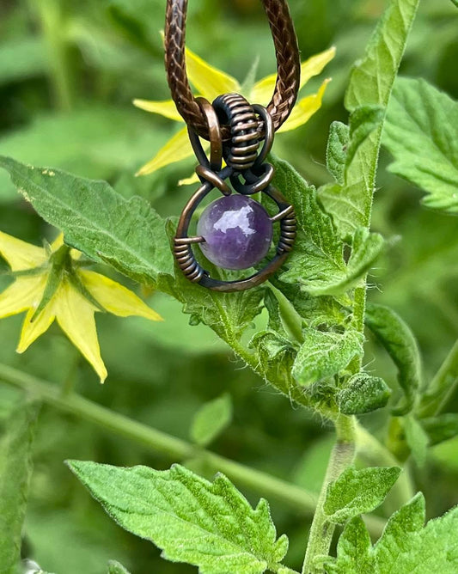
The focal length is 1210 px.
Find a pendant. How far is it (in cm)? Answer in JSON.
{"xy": [235, 209], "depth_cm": 15.5}
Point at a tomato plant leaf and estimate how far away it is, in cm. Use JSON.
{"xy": [398, 351], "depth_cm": 17.8}
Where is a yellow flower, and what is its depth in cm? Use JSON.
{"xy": [226, 85], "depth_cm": 19.1}
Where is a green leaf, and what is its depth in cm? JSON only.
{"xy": [310, 233], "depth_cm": 15.7}
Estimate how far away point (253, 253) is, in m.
0.155
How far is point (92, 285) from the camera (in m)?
0.179
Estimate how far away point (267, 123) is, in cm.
15.7
